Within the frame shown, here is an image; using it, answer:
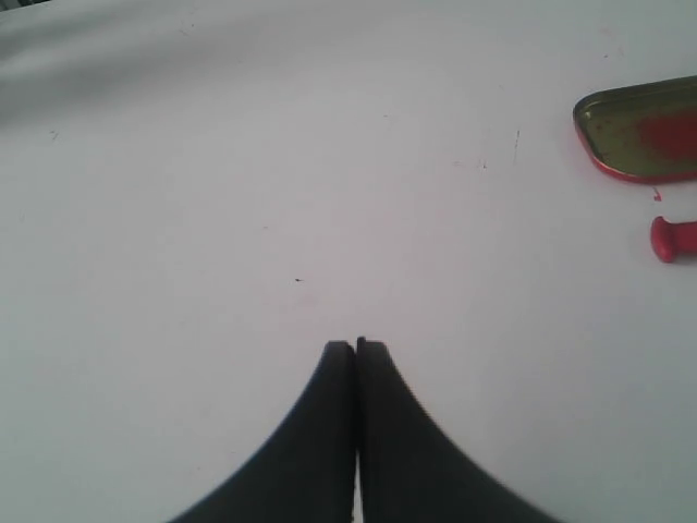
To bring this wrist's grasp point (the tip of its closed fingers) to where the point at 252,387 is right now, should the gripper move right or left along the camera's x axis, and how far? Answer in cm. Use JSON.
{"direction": "left", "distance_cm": 4.9}

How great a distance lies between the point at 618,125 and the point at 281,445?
0.345m

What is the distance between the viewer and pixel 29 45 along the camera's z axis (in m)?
0.585

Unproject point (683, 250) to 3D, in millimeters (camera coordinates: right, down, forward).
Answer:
(171, 7, 275)

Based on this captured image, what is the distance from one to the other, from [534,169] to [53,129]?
1.280ft

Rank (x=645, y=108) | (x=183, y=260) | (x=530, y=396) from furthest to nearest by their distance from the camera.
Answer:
(x=645, y=108) → (x=183, y=260) → (x=530, y=396)

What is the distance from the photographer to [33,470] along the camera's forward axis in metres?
0.255

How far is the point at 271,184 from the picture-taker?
36.8cm

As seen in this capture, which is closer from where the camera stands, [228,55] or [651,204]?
[651,204]

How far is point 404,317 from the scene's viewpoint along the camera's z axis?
28.0cm

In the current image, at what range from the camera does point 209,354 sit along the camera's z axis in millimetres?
283

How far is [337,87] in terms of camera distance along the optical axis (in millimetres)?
437

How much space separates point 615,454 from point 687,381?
1.95 inches

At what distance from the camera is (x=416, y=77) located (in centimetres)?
42.8

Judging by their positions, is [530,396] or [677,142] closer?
[530,396]

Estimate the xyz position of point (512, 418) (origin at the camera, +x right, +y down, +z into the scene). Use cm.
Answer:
(7.3, 8.0, 23.7)

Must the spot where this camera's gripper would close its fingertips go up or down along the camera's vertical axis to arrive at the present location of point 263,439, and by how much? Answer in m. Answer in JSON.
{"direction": "down", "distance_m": 0.061}

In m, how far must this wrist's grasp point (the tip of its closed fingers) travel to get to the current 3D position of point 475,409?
0.142

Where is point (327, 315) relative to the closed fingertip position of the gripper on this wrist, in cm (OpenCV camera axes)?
(-1.2, 1.0, 16.8)

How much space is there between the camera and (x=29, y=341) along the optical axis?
30.8 cm

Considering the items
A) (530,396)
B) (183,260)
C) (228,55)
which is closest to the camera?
(530,396)

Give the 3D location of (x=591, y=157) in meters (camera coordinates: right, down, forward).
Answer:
(0.150, -0.049, 0.331)

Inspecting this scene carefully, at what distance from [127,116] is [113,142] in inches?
1.40

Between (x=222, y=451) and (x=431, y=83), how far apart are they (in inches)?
11.96

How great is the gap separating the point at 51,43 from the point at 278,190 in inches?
15.30

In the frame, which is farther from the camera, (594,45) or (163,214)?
(594,45)

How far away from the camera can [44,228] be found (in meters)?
0.374
